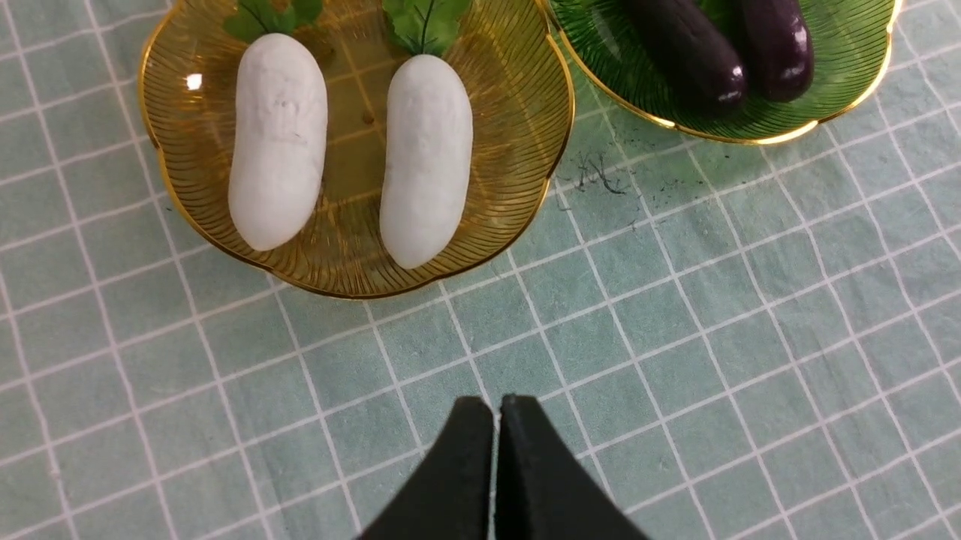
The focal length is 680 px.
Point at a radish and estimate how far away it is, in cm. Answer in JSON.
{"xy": [429, 103], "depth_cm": 38.0}
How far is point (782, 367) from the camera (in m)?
0.426
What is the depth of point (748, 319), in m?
0.431
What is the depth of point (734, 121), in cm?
43.2
